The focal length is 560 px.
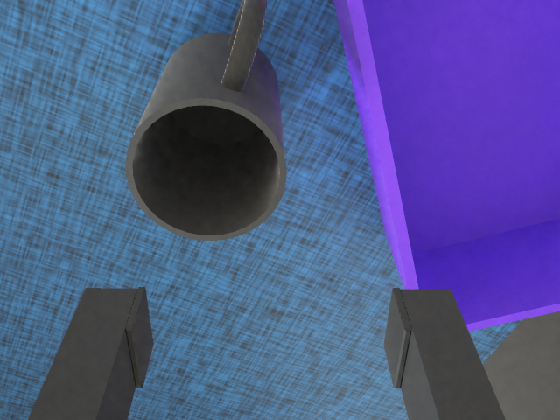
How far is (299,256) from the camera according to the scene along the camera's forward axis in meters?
0.394

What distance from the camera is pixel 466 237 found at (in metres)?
0.386

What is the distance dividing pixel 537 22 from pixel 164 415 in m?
0.404

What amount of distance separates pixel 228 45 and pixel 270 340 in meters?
0.237

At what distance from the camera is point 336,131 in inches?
13.58

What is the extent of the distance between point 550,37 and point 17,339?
0.417 m

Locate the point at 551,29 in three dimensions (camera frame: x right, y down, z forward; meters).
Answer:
(0.152, -0.101, 0.314)

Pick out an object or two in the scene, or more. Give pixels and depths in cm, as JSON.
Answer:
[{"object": "bin", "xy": [464, 145], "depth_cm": 34.9}, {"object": "mug", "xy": [212, 147], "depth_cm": 33.7}]

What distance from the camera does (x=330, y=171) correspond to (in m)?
0.359

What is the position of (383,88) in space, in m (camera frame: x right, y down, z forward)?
(0.061, -0.071, 0.329)

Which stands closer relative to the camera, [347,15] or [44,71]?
[347,15]

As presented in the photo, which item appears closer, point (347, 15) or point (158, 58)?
point (347, 15)

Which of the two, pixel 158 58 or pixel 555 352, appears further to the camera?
pixel 555 352

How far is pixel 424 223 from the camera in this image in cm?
37.9

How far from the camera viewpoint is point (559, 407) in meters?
0.810

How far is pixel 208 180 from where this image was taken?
30.1cm

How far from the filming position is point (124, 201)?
0.366 m
